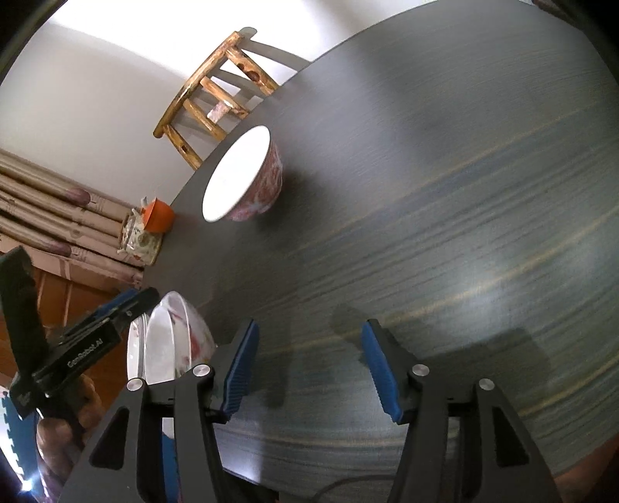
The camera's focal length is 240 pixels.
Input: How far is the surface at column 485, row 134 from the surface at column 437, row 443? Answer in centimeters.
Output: About 18.2cm, straight-line.
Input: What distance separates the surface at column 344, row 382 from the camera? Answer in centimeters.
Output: The depth is 13.7cm.
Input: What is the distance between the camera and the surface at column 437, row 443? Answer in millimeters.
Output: Somewhere near 42mm.
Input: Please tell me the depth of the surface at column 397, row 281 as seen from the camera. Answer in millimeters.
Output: Close to 137mm.
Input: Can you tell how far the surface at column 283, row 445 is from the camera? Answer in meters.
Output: Its depth is about 0.145m.
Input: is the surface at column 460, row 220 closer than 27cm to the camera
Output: yes
